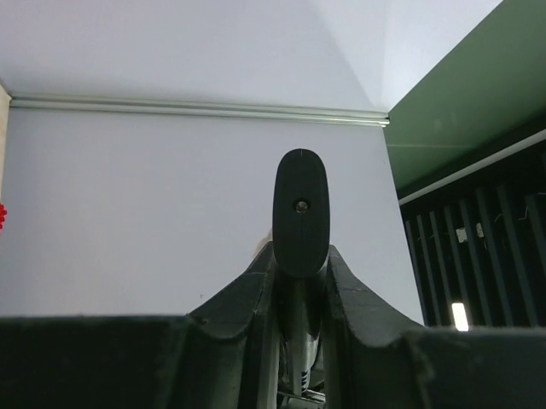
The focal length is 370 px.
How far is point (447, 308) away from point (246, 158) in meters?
2.112

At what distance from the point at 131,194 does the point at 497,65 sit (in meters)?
1.674

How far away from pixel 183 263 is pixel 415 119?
5.522 feet

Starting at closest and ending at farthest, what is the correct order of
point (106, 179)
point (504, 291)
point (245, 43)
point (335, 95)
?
point (245, 43) < point (106, 179) < point (335, 95) < point (504, 291)

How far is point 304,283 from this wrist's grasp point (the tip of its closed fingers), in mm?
57

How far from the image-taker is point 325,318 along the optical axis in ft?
0.368

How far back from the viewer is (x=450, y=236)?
96.26 inches

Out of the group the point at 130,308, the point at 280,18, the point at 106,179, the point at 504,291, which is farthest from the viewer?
the point at 504,291

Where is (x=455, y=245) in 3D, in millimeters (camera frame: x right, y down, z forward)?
(1213, 276, 2366)

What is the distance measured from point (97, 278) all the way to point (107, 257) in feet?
0.151

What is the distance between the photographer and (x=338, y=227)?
96.7cm

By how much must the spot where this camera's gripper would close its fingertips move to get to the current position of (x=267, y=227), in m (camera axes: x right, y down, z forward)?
(-0.023, 0.037, 0.770)

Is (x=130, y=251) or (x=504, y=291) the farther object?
(x=504, y=291)

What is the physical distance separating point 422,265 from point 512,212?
72.6 cm

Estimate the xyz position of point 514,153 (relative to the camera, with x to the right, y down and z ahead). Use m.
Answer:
(1.418, -0.299, 2.058)

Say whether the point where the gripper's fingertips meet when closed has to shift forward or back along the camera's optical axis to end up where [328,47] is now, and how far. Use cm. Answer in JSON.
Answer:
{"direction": "forward", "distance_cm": 62.5}

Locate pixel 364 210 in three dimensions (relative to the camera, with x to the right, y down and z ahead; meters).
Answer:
(0.253, 0.015, 1.001)

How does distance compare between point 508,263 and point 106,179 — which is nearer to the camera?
point 106,179

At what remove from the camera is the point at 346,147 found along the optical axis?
1042 millimetres

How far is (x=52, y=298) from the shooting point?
2.529 feet

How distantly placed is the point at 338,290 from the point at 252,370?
3.4 centimetres

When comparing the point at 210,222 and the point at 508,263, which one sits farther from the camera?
the point at 508,263

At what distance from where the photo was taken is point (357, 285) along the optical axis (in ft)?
0.330

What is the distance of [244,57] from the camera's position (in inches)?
31.07

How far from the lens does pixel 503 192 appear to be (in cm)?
228.2

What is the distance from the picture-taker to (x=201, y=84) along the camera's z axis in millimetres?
875

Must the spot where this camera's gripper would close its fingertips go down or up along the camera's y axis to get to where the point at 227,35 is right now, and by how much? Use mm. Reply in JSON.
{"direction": "up", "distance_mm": 348}
